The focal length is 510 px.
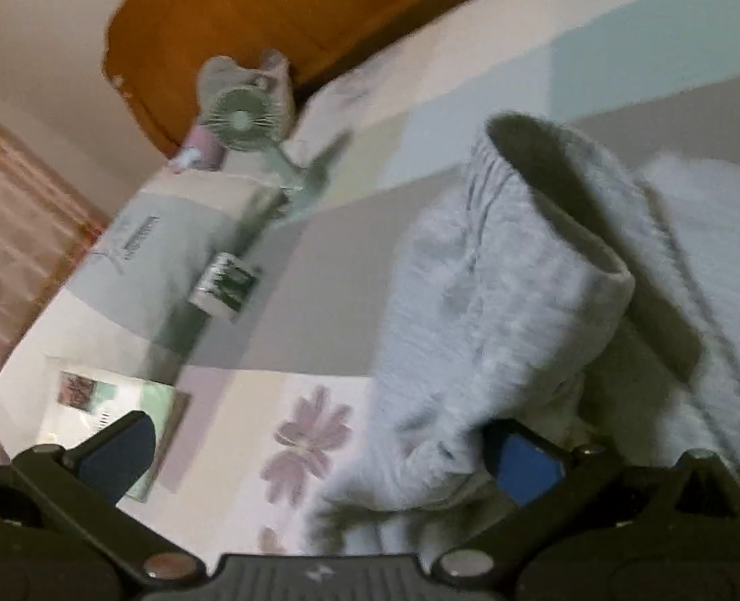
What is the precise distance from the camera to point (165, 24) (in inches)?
46.18

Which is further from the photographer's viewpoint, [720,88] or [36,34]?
[36,34]

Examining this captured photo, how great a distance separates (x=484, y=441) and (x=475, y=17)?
0.758m

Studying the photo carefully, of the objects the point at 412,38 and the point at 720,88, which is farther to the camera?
the point at 412,38

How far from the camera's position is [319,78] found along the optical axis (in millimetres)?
1078

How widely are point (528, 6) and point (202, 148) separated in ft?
2.550

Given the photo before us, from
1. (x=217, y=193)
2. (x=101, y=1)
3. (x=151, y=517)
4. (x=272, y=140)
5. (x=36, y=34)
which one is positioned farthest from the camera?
(x=36, y=34)

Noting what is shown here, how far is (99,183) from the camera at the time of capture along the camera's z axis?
222.8 centimetres

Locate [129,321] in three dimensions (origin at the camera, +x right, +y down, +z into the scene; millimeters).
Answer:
(-363, 32, 703)

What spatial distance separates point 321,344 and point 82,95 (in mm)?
1956

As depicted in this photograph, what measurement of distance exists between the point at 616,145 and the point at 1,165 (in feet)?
8.231

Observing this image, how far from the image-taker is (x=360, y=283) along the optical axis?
0.498 meters

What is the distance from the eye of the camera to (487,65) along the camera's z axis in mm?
566

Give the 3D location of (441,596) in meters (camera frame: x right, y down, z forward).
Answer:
(0.010, 0.036, 0.054)

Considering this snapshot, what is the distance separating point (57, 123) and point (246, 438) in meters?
2.298

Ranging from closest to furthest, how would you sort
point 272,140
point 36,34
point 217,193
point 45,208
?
1. point 272,140
2. point 217,193
3. point 36,34
4. point 45,208

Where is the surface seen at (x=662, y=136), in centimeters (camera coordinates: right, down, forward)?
(21.3, -11.5, 30.5)

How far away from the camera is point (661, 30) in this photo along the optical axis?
35.4 centimetres

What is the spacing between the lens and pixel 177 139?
1.538 meters

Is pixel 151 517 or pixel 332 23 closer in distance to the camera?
pixel 151 517

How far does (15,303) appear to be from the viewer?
1.895 metres

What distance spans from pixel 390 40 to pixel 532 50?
49.4 cm

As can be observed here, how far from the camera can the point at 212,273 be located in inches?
26.22
